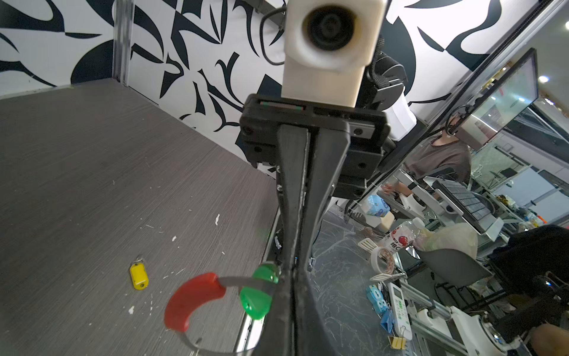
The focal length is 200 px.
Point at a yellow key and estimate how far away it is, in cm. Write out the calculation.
Pixel: (139, 276)
Opposite edges: (134, 260), (142, 289)
Span in the image = sqrt((142 - 134)^2 + (289 - 260)^2) = 30 px
Physical span ≈ 5.5 cm
Distance = focal length * physical span / span in the image = 200 * 5.5 / 30 = 36.7 cm
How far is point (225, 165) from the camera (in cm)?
70.2
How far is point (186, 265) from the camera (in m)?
0.427
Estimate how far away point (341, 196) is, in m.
0.166
